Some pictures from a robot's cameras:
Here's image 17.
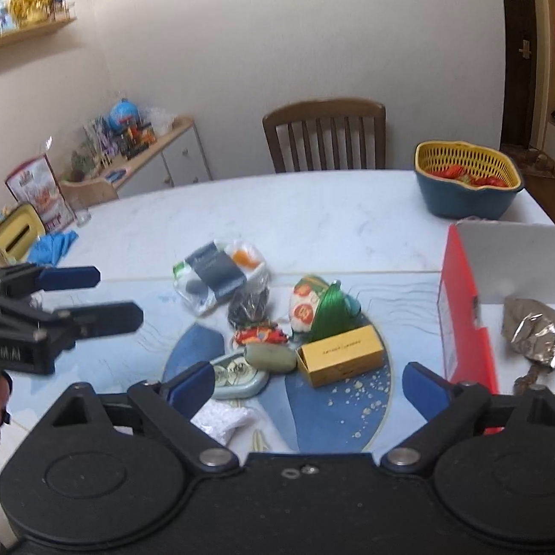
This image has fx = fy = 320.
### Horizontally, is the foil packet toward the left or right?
right

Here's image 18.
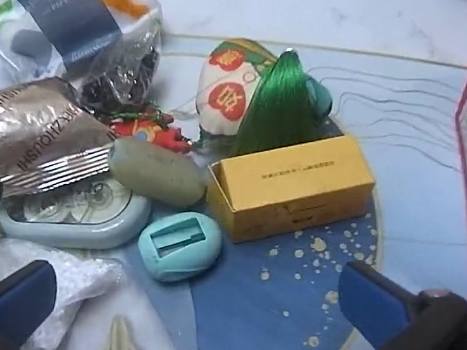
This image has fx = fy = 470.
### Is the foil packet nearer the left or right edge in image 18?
left

